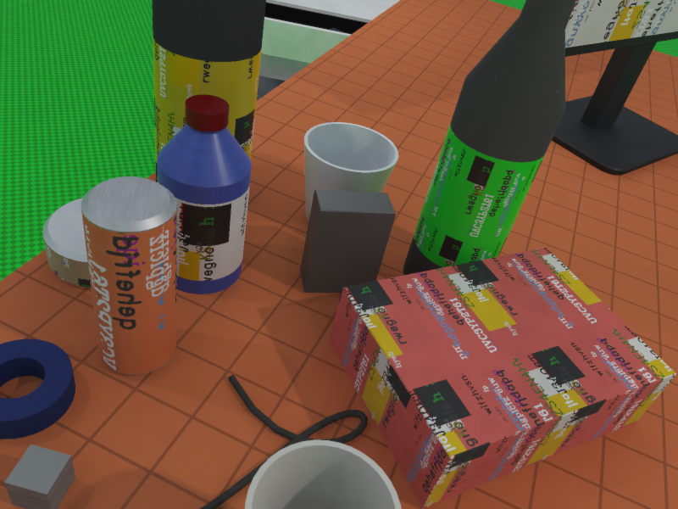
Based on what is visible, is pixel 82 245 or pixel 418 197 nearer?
pixel 82 245

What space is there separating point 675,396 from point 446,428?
25.6cm

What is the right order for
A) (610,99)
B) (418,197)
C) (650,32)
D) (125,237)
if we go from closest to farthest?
(125,237)
(418,197)
(650,32)
(610,99)

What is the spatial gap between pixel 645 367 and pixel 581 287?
0.08 m

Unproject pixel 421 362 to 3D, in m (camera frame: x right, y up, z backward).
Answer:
(0.054, -0.071, -0.387)

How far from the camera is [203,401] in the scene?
0.41 meters

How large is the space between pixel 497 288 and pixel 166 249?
25.1 cm

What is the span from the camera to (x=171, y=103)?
0.48m

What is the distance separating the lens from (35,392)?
0.37 meters

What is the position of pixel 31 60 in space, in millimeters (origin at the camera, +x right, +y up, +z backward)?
(-1069, 674, -2060)

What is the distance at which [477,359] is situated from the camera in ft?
1.31

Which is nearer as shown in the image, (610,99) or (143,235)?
(143,235)

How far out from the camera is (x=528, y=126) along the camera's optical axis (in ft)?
1.35

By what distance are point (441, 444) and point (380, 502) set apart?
2.72 inches

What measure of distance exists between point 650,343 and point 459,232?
0.22 metres

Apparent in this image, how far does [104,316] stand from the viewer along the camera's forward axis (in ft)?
1.23

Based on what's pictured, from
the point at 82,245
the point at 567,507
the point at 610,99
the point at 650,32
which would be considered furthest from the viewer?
the point at 610,99

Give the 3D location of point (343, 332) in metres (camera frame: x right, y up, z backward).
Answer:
(0.003, -0.058, -0.439)

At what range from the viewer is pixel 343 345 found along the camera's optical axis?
0.44 meters

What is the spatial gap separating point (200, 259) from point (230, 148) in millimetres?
91

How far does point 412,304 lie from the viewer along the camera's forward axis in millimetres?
428

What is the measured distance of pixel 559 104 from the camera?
41.6 cm

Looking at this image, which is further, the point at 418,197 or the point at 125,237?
the point at 418,197
